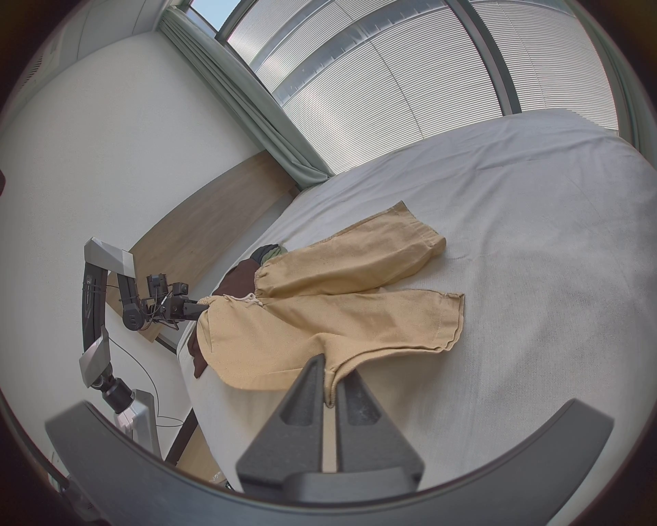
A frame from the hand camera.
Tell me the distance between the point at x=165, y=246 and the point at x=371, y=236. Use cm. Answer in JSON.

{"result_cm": 102.7}

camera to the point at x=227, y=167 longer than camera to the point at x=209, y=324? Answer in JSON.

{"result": true}

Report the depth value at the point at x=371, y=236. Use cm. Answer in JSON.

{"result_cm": 37.0}

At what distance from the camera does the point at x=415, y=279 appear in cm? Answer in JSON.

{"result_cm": 25.0}

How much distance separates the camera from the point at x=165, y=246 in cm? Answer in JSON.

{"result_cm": 73.7}

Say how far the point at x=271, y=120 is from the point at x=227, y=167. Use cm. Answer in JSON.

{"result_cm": 45.6}

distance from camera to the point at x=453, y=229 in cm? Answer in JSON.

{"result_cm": 26.6}

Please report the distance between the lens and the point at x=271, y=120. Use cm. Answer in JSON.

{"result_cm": 100.6}

